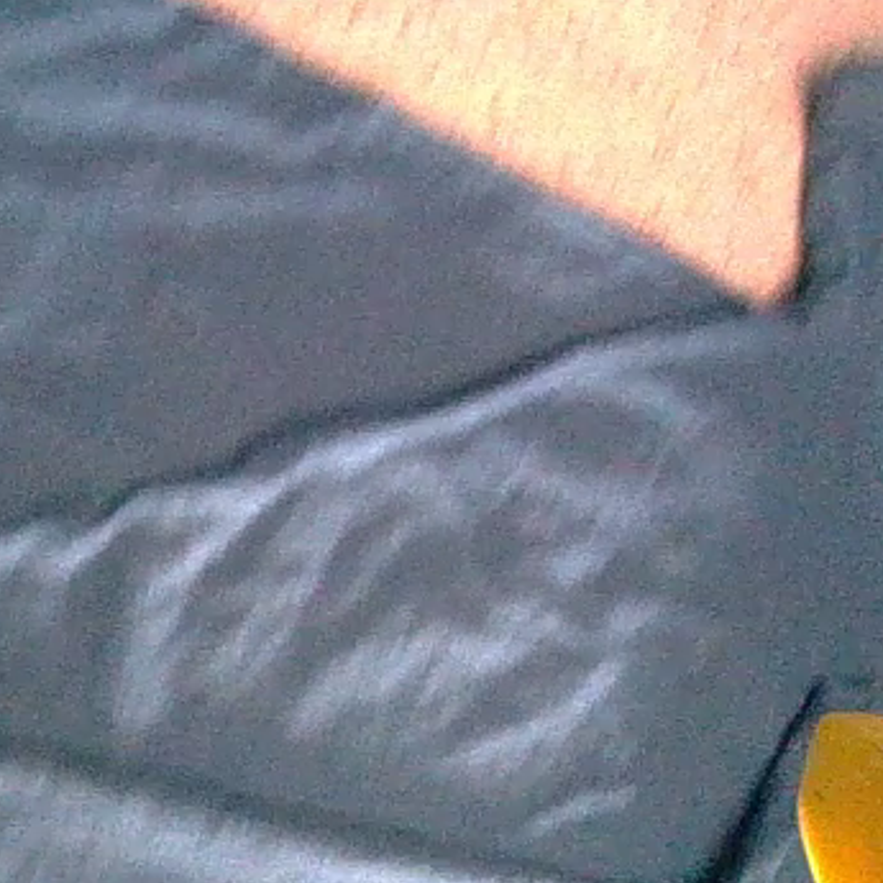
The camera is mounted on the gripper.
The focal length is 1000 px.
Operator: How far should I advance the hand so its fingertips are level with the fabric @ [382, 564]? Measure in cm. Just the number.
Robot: 16.7
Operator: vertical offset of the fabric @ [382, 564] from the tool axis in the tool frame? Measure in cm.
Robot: 10.1 down
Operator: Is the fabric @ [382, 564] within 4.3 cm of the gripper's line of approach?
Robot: Nope
